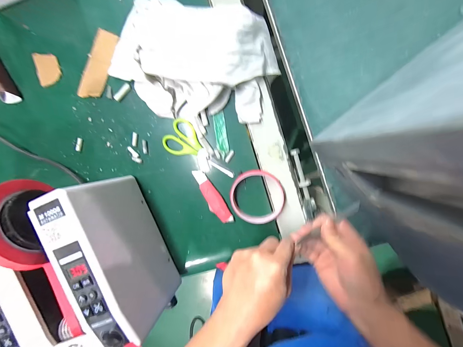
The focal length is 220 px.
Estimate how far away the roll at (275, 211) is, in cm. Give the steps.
Edge pixels: (229, 197), (285, 197)
Actual size parallel to the image plane ~ 9.2 cm
Size in the image = 285 - 229 = 56 px
Depth = focal length * actual size / size in the image = 220 * 9.2 / 56 = 36.1 cm
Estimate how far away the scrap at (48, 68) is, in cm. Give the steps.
Edge pixels: (38, 53), (47, 87)
Actual size parallel to the image plane ~ 6.2 cm
Size in the image = sqrt((47 - 38)**2 + (87 - 53)**2) = 35 px
Depth = focal length * actual size / size in the image = 220 * 6.2 / 35 = 39.0 cm
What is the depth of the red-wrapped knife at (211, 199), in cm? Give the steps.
Edge pixels: (198, 170), (226, 222)
Actual size parallel to the image plane ~ 10.1 cm
Size in the image = sqrt((226 - 198)**2 + (222 - 170)**2) = 59 px
Depth = focal length * actual size / size in the image = 220 * 10.1 / 59 = 37.7 cm
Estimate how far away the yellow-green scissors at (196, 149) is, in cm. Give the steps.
Edge pixels: (166, 134), (233, 177)
Actual size parallel to the image plane ~ 13.2 cm
Size in the image = sqrt((233 - 166)**2 + (177 - 134)**2) = 80 px
Depth = focal length * actual size / size in the image = 220 * 13.2 / 80 = 36.3 cm
